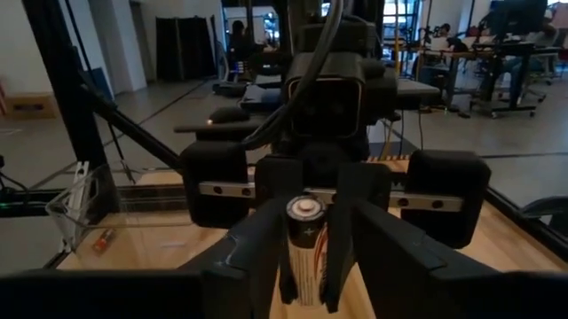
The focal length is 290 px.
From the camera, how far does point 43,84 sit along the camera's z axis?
4.25 m

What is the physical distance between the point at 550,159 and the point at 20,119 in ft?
22.13

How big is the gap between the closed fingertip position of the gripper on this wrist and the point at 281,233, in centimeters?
1.5

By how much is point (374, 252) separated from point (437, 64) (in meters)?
4.83

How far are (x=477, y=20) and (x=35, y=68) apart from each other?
6558 mm

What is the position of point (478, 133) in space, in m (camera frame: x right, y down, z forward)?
(2.219, -0.321, 3.304)

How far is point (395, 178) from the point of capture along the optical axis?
0.607ft

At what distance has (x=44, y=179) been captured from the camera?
2555 millimetres

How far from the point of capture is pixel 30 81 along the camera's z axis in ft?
13.82

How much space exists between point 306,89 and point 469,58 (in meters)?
4.55

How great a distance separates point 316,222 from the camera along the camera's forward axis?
0.316 feet

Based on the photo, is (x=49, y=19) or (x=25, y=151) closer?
(x=49, y=19)

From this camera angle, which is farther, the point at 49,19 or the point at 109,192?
the point at 109,192

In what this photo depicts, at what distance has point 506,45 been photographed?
3535mm

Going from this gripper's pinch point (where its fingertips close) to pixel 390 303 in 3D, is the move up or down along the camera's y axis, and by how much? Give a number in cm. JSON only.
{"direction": "down", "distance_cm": 1.8}

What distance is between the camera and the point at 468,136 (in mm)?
3188

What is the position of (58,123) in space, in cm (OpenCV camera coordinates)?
(-339.5, -56.0, 425.8)

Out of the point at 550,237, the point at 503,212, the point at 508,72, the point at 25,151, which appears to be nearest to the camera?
the point at 550,237

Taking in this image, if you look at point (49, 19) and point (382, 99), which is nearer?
point (382, 99)

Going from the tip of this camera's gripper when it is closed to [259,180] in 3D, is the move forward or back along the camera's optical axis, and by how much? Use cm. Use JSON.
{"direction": "forward", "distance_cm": 6.7}

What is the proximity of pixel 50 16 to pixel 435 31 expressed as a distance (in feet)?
16.47

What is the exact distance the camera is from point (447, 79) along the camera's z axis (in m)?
4.07

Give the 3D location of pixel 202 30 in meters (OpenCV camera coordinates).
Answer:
(-1.548, -2.428, 5.341)

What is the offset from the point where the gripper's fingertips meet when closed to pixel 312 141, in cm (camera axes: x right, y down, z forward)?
(0.8, -3.2, 8.9)

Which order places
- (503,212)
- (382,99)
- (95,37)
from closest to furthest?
(382,99)
(503,212)
(95,37)

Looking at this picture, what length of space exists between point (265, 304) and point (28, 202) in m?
0.69

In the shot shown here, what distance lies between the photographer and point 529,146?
289.4 centimetres
